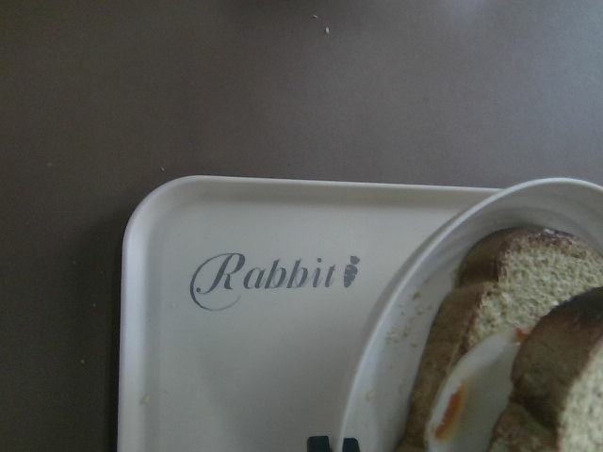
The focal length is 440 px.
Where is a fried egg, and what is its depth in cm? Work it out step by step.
Position in the image: (471, 395)
Endpoints: (448, 376), (507, 403)
Size in pixels = √((507 − 448)² + (403 − 376)²) = 65 px
True size ≈ 2.2 cm
Distance = focal length × true size ÷ size in pixels = 440 × 2.2 ÷ 65 = 14.9 cm
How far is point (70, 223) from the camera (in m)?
0.206
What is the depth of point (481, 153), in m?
0.278
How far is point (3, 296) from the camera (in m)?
0.195
